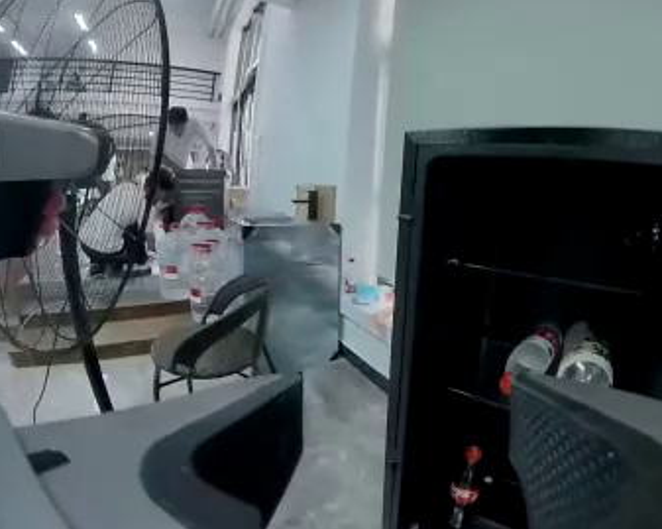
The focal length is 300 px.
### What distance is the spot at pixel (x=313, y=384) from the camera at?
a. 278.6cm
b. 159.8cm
b. 159.8cm

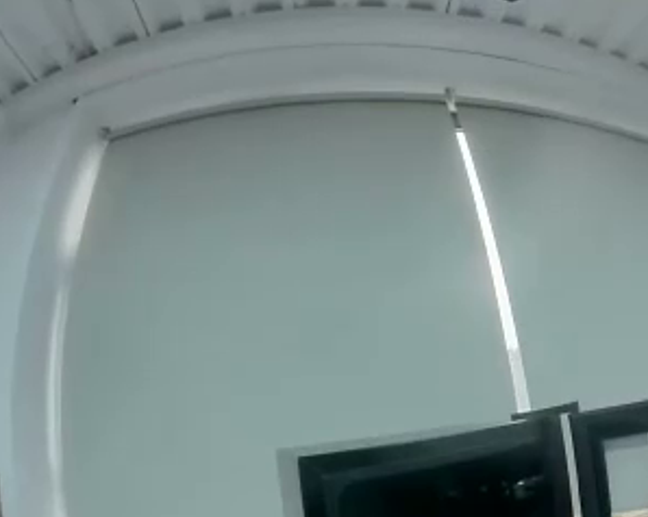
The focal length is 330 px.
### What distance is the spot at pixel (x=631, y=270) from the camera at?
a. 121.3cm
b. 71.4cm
a. 121.3cm

